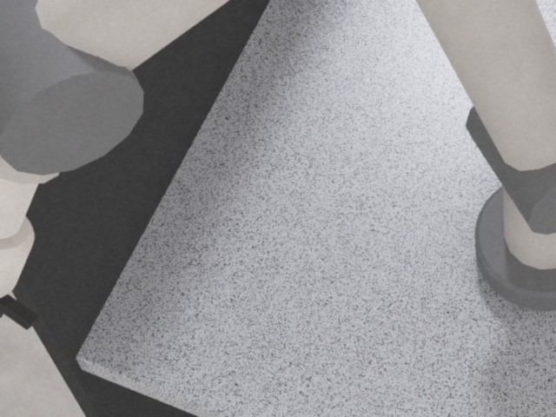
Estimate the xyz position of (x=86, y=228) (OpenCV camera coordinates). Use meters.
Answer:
(-0.170, 0.018, 1.547)

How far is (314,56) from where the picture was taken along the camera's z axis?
1748mm

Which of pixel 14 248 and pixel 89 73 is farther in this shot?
pixel 14 248

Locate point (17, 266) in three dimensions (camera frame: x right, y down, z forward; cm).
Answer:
(-17.8, 3.9, 118.9)

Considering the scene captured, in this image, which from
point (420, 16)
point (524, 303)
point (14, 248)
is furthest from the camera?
point (420, 16)

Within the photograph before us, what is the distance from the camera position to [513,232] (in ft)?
5.045

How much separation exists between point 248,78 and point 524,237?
1.191 feet

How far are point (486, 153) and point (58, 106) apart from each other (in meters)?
0.484

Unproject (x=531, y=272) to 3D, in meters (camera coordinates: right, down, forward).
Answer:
(0.228, 0.057, 1.567)

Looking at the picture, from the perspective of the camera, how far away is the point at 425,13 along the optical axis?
3.896 ft

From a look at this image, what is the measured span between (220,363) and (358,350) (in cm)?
12.7

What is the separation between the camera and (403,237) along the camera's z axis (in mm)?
1639

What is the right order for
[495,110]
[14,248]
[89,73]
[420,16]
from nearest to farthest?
[89,73] → [14,248] → [495,110] → [420,16]

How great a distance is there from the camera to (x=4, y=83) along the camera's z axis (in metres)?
1.073

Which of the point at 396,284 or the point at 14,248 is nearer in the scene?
the point at 14,248

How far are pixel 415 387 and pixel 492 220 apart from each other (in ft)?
0.557

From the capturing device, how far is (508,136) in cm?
134.7

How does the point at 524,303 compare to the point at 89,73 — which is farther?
the point at 524,303

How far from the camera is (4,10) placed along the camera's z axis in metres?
1.089

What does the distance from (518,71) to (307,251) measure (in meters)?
0.444

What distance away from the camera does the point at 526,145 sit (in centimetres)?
135.6

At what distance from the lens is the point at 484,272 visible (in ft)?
5.221

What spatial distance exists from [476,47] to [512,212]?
332 mm
